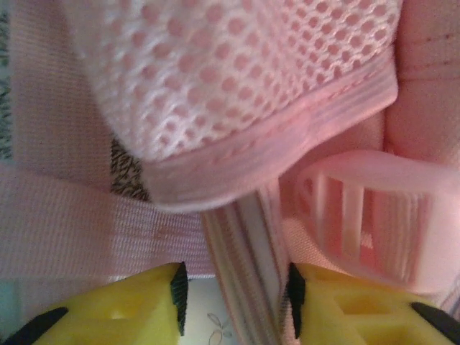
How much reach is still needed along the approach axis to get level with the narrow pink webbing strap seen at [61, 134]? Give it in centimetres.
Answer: about 0.5 centimetres
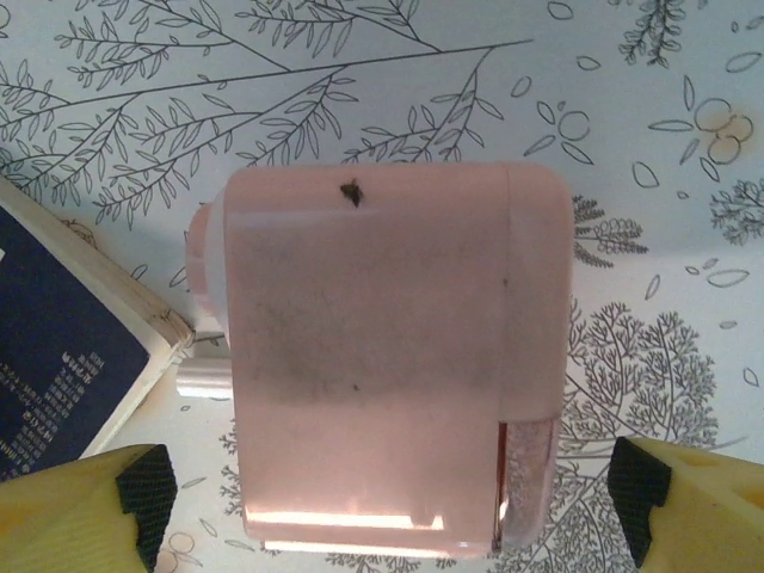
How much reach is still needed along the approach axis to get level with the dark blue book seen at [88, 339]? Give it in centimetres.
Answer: about 3.6 centimetres
